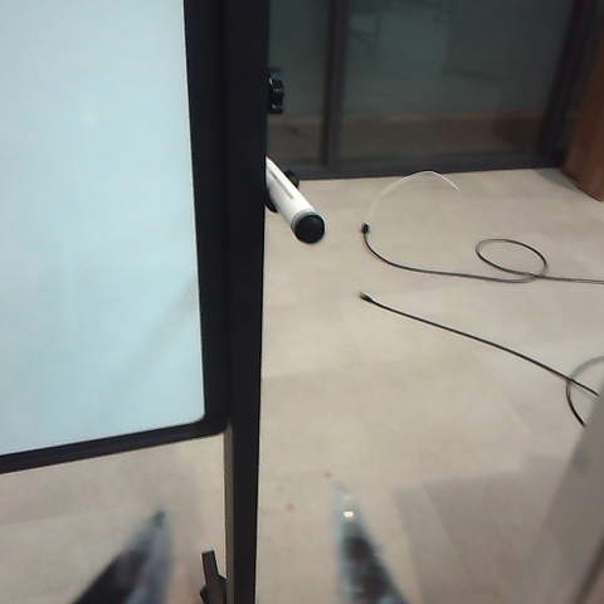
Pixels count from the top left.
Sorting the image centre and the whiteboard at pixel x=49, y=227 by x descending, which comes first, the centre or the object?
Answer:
the centre
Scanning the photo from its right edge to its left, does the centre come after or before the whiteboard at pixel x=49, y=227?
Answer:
before
